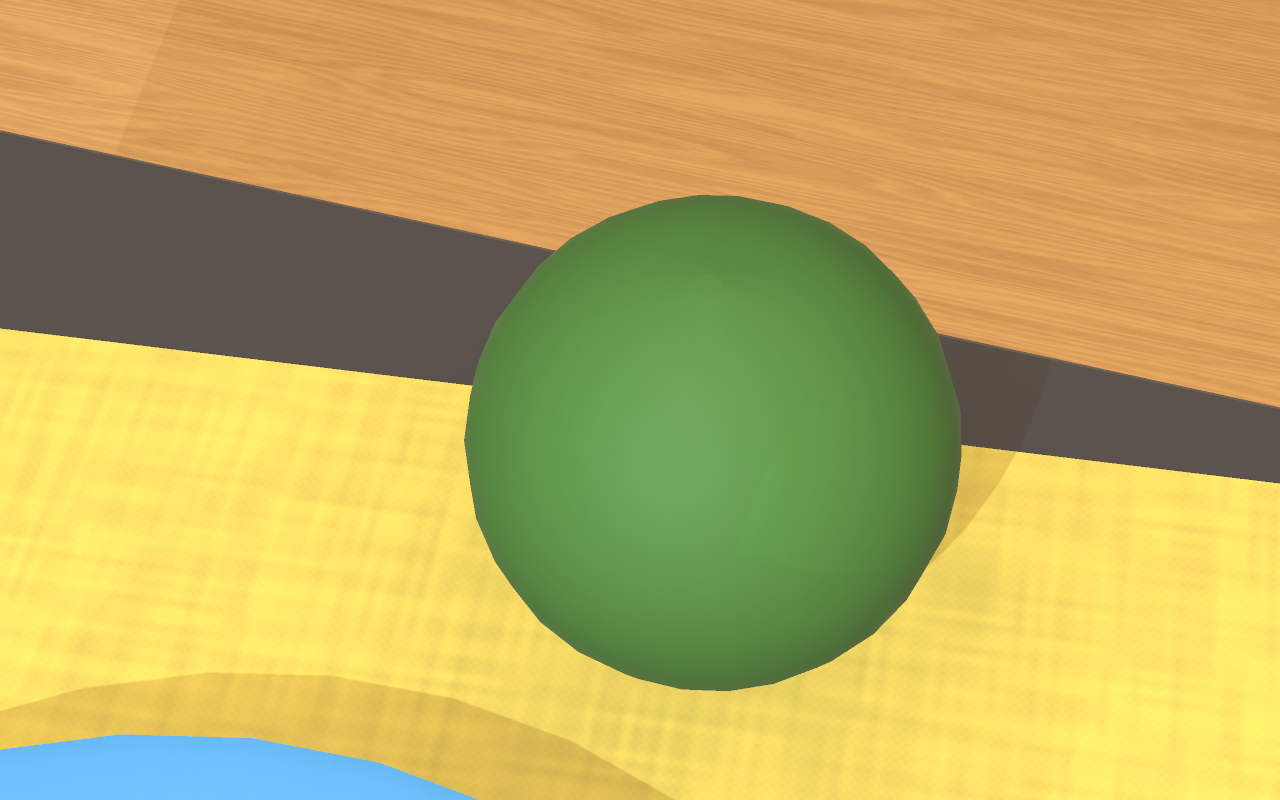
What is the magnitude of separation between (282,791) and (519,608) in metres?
0.05

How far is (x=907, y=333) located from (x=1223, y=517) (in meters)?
0.07

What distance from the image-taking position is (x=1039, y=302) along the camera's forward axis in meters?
1.54

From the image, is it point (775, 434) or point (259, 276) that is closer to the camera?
point (775, 434)

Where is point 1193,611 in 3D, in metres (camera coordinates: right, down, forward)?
(0.079, 0.030, 0.341)

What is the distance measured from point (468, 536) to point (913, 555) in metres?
0.08

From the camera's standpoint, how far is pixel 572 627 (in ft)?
1.01

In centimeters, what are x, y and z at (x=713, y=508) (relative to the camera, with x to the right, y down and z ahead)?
(0.9, 1.3, 28.9)

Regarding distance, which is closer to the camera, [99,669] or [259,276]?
[99,669]

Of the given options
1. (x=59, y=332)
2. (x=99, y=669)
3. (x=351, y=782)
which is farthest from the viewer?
(x=59, y=332)

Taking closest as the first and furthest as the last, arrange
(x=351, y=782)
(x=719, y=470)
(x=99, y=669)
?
(x=719, y=470) < (x=351, y=782) < (x=99, y=669)

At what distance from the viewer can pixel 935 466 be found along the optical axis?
303mm

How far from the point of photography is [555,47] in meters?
1.70

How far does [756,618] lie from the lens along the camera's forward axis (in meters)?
0.30

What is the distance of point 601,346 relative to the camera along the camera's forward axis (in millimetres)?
294

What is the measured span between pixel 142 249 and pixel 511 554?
4.53 inches

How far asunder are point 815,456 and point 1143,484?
0.08 m

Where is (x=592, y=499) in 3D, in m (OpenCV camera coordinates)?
(-0.006, 0.012, 0.293)

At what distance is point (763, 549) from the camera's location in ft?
0.95

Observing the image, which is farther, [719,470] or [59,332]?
[59,332]

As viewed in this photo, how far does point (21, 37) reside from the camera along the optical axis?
1.73m

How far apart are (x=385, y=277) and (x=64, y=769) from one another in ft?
0.34

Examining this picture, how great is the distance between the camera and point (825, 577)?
0.29m
